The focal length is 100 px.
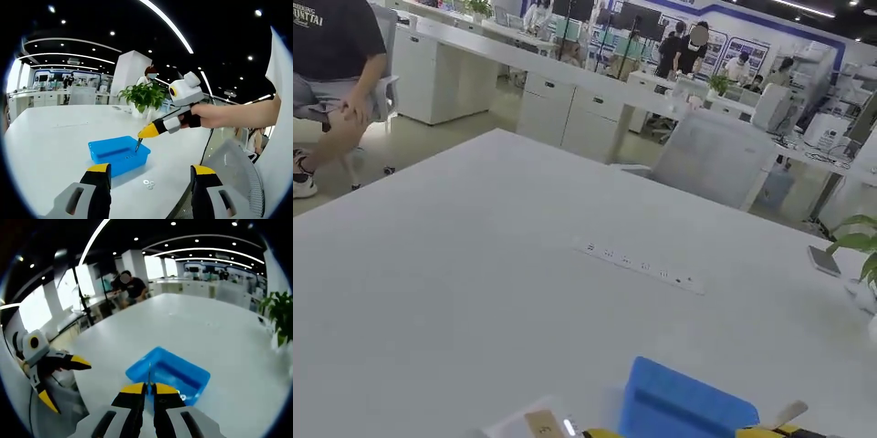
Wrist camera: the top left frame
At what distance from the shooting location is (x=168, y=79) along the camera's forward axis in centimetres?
494.0

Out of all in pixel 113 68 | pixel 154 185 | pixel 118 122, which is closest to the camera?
pixel 154 185

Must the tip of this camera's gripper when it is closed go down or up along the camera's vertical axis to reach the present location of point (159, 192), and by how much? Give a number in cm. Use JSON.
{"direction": "down", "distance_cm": 13.1}

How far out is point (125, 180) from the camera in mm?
214

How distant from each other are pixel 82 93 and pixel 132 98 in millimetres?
1162

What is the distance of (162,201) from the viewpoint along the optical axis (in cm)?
16.8

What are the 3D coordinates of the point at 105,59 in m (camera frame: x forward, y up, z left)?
(3.832, 3.036, 2.327)

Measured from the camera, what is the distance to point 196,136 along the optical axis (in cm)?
70.4

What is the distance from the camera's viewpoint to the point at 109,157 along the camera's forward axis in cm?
28.4

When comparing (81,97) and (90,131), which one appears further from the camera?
(81,97)

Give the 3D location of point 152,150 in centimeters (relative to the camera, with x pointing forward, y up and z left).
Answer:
(40.2, -13.2, -0.2)

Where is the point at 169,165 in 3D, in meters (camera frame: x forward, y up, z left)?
(0.319, -0.168, -0.063)

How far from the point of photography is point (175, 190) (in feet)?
0.675

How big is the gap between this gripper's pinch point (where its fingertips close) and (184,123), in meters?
0.148

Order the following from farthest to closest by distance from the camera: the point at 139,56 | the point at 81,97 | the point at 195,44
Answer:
1. the point at 139,56
2. the point at 195,44
3. the point at 81,97

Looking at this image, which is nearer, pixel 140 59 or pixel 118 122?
pixel 118 122

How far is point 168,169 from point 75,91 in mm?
1681

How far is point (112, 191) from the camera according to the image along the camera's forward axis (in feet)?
0.549

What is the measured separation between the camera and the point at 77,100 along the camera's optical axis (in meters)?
1.231

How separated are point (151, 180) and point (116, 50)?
14.146ft

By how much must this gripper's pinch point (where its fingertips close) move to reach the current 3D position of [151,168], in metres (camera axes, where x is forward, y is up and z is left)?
(0.170, -0.104, 0.003)

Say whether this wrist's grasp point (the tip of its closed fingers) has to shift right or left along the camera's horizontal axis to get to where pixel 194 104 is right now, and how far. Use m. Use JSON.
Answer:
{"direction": "right", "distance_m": 0.095}

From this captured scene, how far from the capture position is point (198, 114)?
20.2 cm

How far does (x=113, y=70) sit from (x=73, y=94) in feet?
13.677

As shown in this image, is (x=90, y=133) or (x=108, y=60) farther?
(x=108, y=60)

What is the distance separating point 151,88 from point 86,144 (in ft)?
2.128

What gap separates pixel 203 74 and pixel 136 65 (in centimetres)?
286.4
